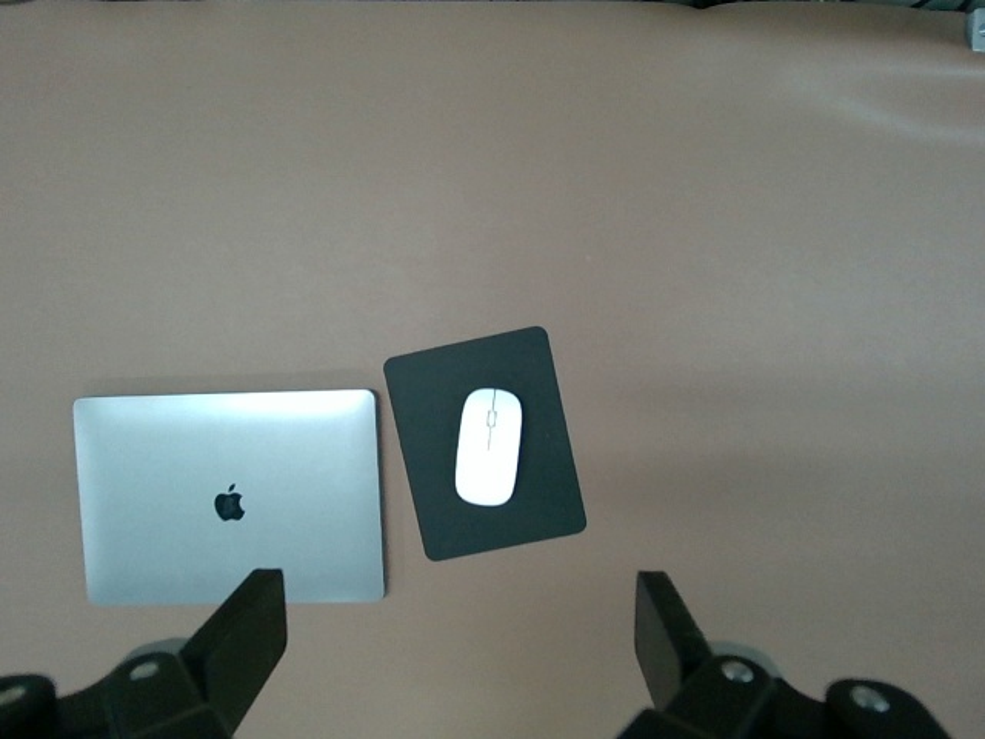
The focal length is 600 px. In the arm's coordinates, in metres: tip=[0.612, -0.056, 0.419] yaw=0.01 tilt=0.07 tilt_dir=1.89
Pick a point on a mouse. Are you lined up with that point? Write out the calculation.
Mouse: at (487, 458)
Where the gripper would land: (497, 433)
Error right in the image ≈ -0.010 m
Error up in the image ≈ -0.023 m
Image right, in the arm's axes = (cos(yaw), sin(yaw)) = (cos(0.01), sin(0.01)) = (1.000, 0.010)
Image up, in the arm's axes = (-sin(yaw), cos(yaw)) = (-0.010, 1.000)
Move = error right × image right + error up × image up = -0.010 × (1.000, 0.010) + (-0.023) × (-0.010, 1.000) = (-0.010, -0.023) m
New position = tip + move = (0.612, -0.056) + (-0.010, -0.023) = (0.602, -0.079) m
Distance to move = √((-0.010)² + (-0.023)²) = 0.025 m
Lined up (within 0.02 m)? 0.025 ≥ 0.02, so no
